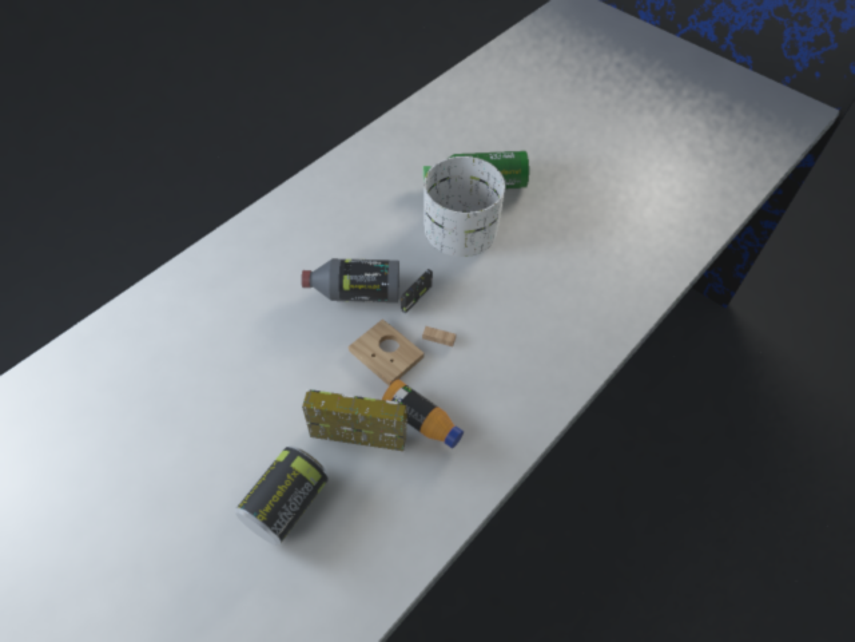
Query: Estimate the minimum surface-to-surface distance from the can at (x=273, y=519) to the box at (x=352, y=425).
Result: around 4.2 centimetres
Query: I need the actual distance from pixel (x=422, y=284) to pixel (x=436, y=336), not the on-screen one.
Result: around 9.4 centimetres
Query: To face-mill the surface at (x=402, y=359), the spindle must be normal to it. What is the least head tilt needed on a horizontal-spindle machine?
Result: around 89°
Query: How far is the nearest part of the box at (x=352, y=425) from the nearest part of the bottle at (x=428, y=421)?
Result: around 0.7 centimetres
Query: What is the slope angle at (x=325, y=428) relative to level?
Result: around 90°
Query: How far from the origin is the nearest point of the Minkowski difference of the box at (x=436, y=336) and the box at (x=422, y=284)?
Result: around 4.6 centimetres
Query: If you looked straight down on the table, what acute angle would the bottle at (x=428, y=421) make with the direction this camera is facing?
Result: around 53°
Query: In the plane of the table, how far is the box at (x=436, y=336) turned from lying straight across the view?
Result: around 17°
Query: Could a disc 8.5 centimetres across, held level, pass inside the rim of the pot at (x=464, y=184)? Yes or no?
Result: yes
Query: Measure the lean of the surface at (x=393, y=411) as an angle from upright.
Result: around 90°
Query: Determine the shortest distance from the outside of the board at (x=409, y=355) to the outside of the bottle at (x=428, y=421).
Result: around 1.5 centimetres
